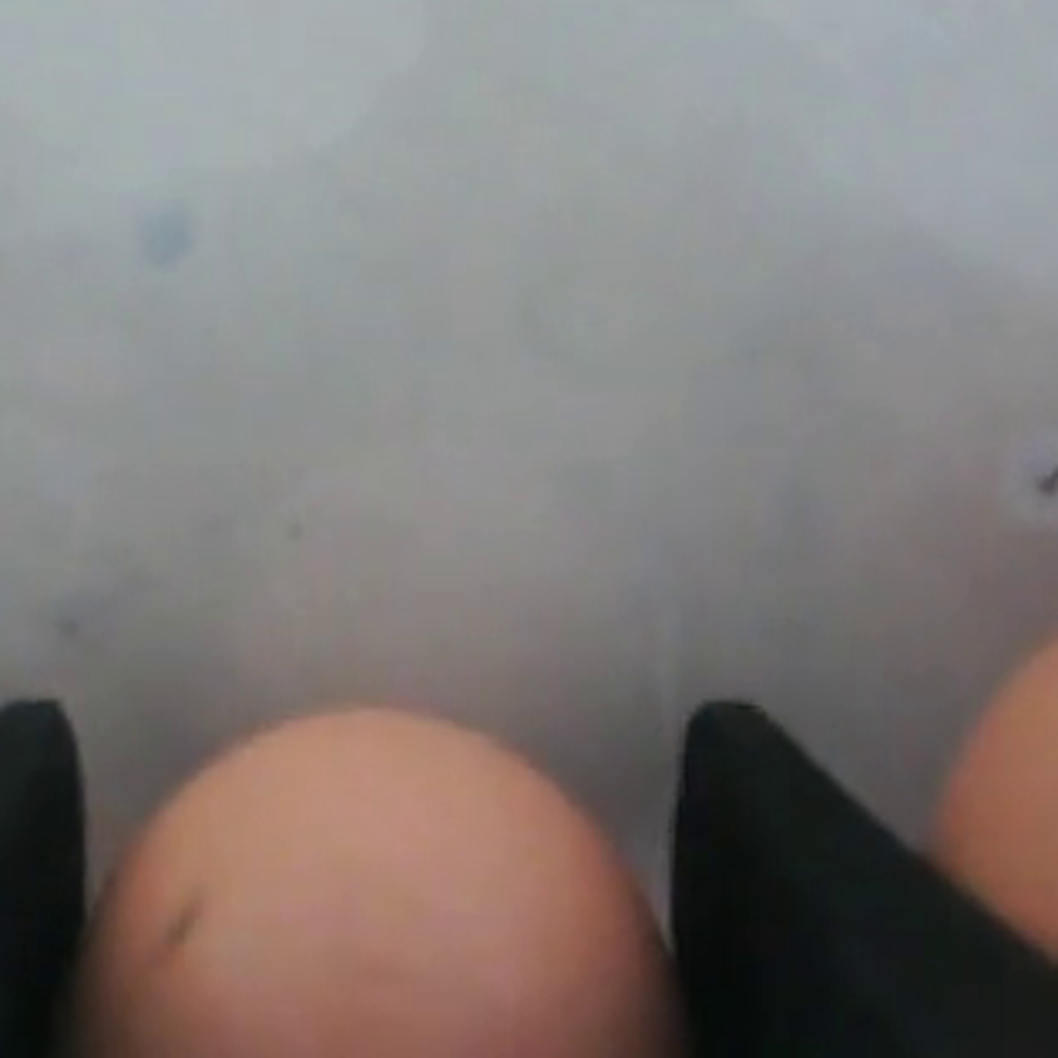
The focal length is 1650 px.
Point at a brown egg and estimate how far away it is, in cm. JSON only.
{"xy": [381, 1016], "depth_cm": 9.0}
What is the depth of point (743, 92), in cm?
11.1
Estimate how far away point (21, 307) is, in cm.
12.1
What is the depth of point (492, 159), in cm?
11.4
